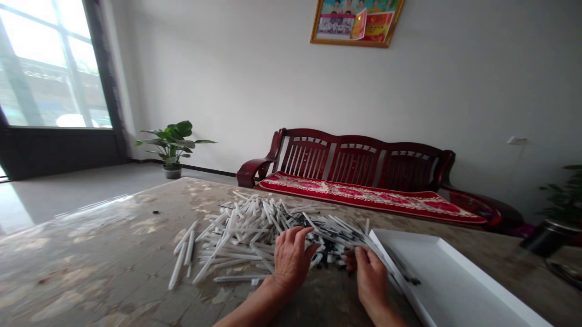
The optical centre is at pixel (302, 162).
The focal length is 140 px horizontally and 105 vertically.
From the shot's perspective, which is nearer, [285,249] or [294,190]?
[285,249]

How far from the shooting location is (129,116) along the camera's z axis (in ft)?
5.716

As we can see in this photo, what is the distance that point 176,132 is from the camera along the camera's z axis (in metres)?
1.596

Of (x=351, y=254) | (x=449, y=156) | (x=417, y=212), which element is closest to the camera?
(x=351, y=254)

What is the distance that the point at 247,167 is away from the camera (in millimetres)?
1032

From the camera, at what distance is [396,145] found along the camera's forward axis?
1.424 metres

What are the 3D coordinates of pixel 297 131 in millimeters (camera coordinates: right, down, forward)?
(-50, -408, 1439)

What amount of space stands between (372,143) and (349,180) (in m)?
0.553

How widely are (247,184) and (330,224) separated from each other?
0.681 meters

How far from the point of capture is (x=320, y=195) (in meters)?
1.014

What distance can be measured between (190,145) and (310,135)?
4.019 ft

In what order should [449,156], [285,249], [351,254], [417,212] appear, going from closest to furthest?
[285,249] → [351,254] → [417,212] → [449,156]

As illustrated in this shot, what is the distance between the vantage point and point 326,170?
147.5 cm

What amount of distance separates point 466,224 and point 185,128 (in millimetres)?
2553

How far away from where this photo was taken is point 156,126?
1738 millimetres

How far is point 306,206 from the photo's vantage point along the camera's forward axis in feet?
2.064

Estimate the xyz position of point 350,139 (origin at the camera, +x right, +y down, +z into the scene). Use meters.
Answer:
(0.486, -0.294, 1.453)

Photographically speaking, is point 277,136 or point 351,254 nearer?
point 351,254

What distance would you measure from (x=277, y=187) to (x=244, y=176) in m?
0.252

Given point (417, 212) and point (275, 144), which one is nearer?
point (417, 212)

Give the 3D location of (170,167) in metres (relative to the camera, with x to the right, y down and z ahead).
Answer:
(-1.522, 0.092, 1.657)

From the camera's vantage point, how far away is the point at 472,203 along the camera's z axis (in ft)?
3.517

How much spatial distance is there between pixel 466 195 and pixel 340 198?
0.998 meters
